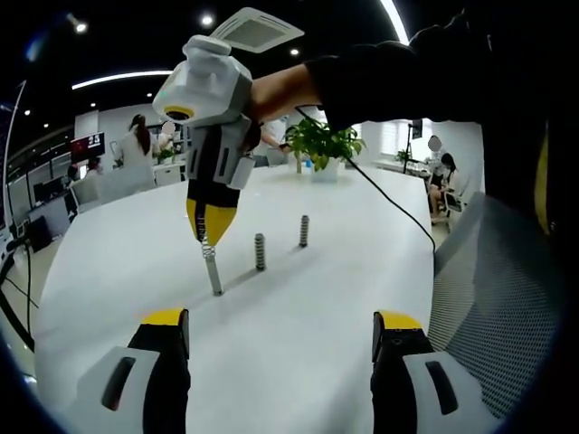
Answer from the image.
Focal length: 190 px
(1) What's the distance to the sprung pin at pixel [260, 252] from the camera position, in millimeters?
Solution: Approximately 274 millimeters.
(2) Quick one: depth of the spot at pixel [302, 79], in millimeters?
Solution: Approximately 162 millimeters.
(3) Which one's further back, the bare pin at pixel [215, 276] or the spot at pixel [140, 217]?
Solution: The spot at pixel [140, 217].
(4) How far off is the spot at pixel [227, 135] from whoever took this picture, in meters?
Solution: Approximately 0.157 meters.
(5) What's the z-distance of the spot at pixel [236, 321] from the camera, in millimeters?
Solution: Approximately 193 millimeters.
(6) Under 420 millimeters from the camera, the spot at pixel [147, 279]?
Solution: Yes.
